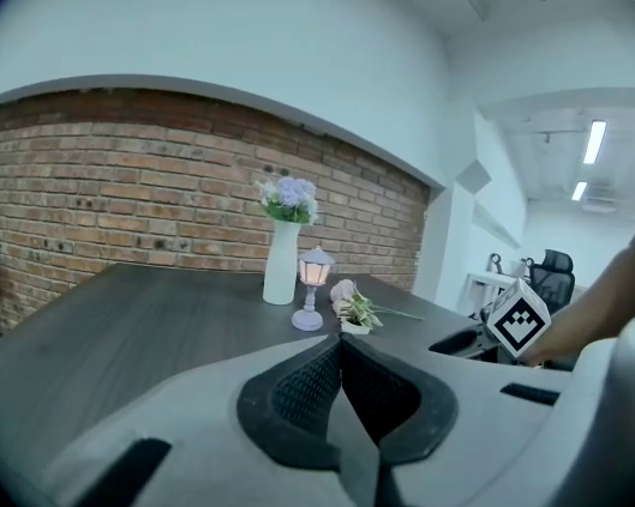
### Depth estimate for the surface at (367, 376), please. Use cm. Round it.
8 centimetres

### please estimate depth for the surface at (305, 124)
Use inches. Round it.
26 inches

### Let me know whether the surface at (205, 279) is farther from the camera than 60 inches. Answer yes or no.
no

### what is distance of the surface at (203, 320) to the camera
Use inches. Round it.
14 inches

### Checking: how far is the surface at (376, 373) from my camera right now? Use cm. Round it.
7 centimetres

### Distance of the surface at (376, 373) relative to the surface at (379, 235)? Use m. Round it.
1.01 metres

